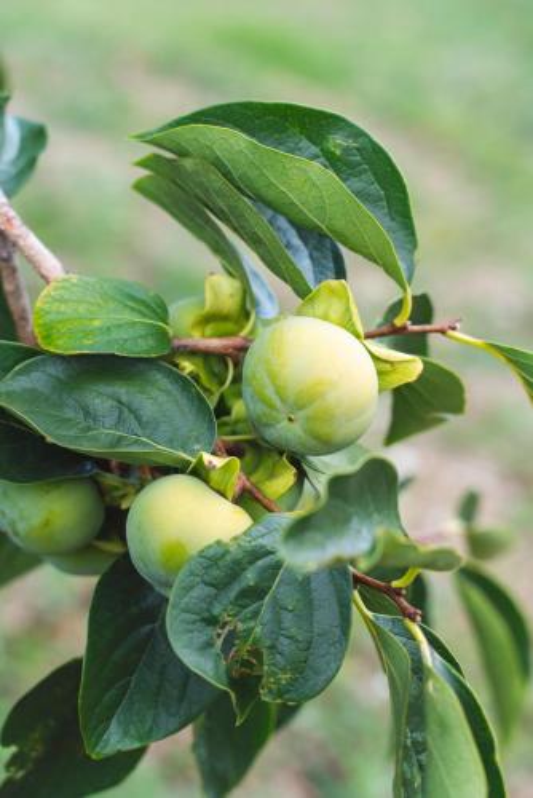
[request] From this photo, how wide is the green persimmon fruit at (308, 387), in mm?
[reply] It's about 51 millimeters across.
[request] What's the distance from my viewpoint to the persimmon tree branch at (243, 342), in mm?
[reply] About 643 millimeters from the camera.
